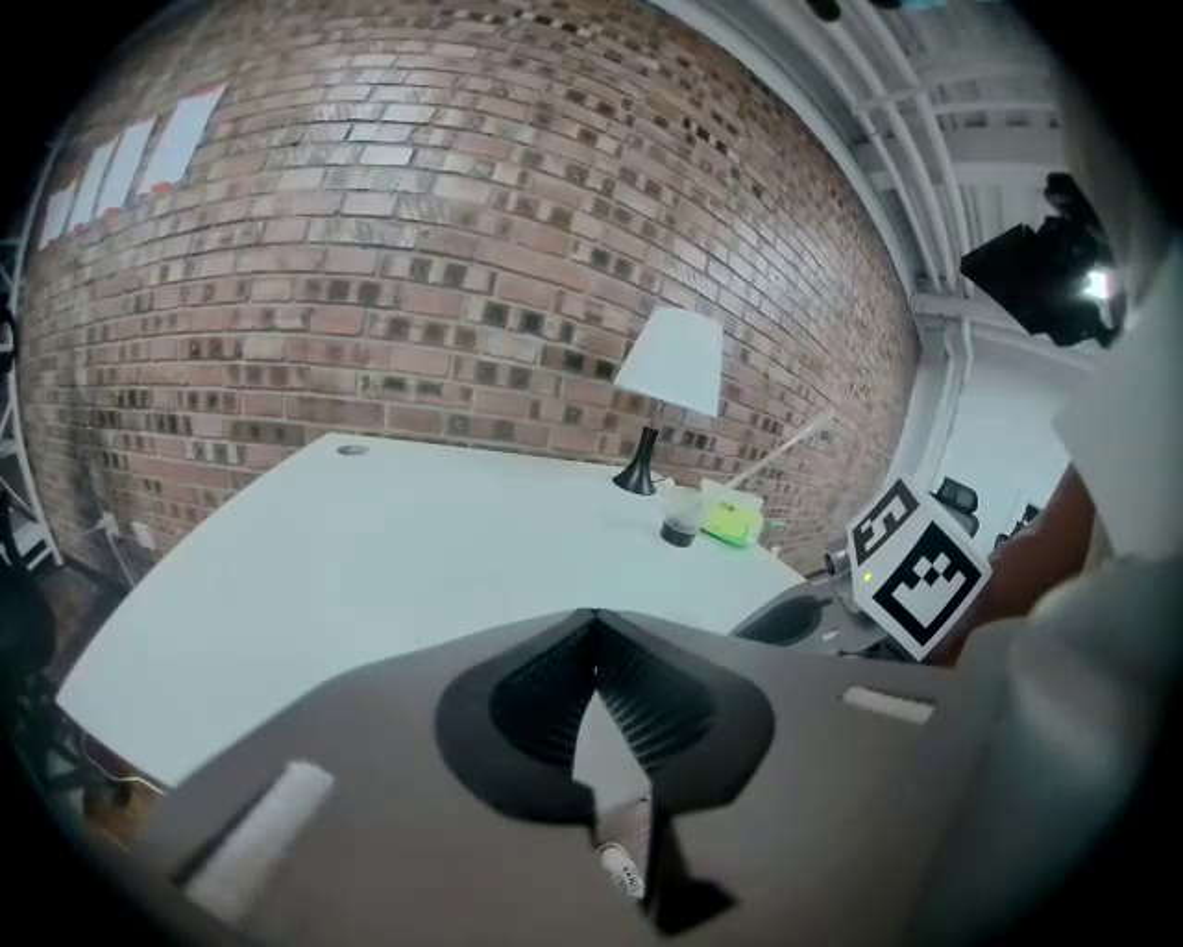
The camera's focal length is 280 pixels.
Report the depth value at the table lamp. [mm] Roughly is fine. The depth of the table lamp is 448 mm.
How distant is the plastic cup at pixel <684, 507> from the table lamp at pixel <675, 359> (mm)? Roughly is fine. The real-world distance between the table lamp at pixel <675, 359> and the plastic cup at pixel <684, 507> is approximately 251 mm.
